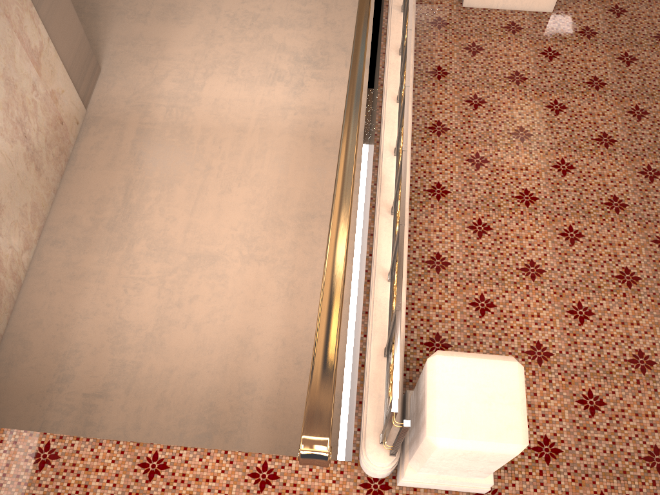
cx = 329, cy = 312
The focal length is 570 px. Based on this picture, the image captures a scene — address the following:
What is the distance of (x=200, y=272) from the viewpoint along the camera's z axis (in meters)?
6.83

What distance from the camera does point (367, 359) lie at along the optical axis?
2.95 metres

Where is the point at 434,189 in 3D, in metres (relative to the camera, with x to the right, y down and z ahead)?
(0.67, -0.80, 3.68)

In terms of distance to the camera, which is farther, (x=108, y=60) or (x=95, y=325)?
(x=108, y=60)

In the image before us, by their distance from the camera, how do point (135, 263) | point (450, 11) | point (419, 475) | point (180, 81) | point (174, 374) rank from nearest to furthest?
point (419, 475)
point (450, 11)
point (174, 374)
point (135, 263)
point (180, 81)

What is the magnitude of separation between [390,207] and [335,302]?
937mm

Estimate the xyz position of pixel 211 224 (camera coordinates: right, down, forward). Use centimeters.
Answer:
(-149, -111, 714)

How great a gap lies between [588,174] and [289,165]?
4546mm

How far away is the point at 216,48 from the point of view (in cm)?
854

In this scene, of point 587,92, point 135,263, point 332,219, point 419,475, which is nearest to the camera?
point 419,475

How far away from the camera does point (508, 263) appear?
344 centimetres

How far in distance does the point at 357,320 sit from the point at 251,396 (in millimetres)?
1852

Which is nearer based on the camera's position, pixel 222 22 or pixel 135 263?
pixel 135 263

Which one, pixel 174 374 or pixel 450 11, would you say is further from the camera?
pixel 174 374

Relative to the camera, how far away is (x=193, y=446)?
5.92 metres

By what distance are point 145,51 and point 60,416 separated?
5595 millimetres

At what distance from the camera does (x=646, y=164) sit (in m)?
3.78

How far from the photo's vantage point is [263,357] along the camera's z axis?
636 cm

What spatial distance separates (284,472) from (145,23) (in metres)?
8.33

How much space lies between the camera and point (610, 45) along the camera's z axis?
14.1 feet

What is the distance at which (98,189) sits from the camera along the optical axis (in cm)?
737

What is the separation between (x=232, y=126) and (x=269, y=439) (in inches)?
173

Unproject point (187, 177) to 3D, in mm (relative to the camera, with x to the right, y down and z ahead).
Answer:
(-1876, -1776, 7463)
